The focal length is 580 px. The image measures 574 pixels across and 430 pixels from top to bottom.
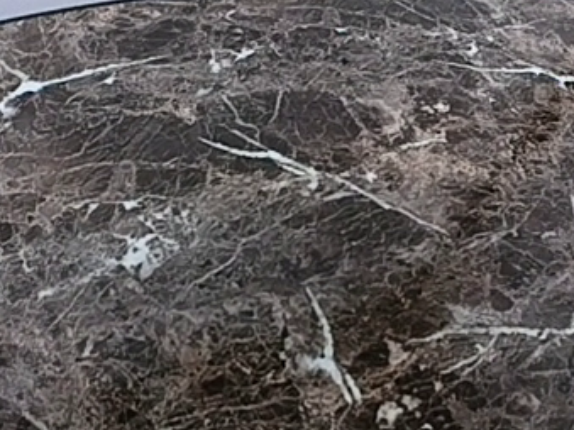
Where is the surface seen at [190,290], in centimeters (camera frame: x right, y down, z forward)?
(-5.2, 4.0, 30.9)

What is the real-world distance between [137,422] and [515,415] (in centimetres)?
20.7

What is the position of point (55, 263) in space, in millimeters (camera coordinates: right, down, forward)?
(-128, 24, 303)

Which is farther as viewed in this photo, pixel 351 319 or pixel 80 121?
pixel 80 121

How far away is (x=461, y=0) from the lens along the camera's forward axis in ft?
1.858

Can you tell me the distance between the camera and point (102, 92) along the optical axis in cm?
38.6

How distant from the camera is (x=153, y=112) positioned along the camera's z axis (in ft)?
1.255

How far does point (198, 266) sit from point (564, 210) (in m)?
0.276

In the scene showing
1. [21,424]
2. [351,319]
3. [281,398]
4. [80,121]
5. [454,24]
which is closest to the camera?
[21,424]

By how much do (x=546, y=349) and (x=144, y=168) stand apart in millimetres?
274

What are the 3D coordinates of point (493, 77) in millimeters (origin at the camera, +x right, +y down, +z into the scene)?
(183, -127, 492)

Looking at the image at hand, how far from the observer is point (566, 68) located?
0.537m

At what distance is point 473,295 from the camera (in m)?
0.343

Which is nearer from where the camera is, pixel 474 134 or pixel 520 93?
pixel 474 134

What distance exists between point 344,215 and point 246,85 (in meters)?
0.127

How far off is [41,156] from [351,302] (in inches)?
8.29

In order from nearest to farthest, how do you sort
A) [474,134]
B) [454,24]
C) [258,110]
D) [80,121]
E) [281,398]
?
[281,398]
[80,121]
[258,110]
[474,134]
[454,24]

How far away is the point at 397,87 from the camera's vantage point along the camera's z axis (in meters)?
0.448

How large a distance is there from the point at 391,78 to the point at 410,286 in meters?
0.192

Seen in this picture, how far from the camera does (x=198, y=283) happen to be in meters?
0.312

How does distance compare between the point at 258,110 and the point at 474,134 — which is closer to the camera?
the point at 258,110

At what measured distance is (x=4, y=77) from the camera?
1.246 feet

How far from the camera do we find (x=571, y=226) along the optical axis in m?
0.400
